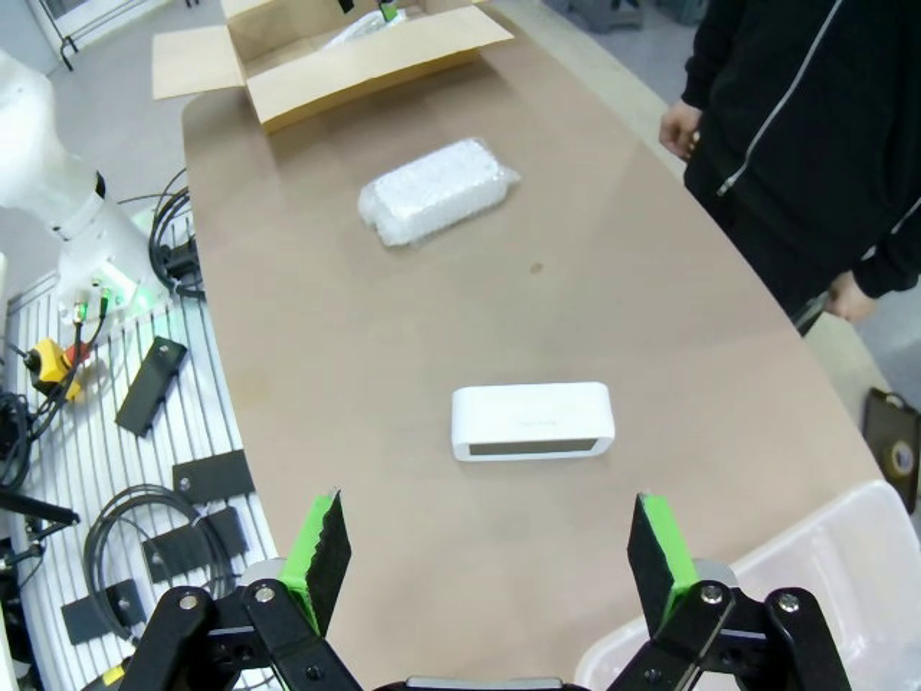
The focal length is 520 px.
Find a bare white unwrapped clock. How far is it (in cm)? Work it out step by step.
Location: (533, 421)
Opposite edges: (450, 425), (613, 419)
Span in pixels = √((613 − 450)² + (425 − 419)²) = 163 px
Physical span ≈ 13.3 cm
Depth = focal length × physical span ÷ span in pixels = 520 × 13.3 ÷ 163 = 42.4 cm
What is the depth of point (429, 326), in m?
0.54
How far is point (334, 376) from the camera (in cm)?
51.9
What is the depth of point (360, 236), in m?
0.59
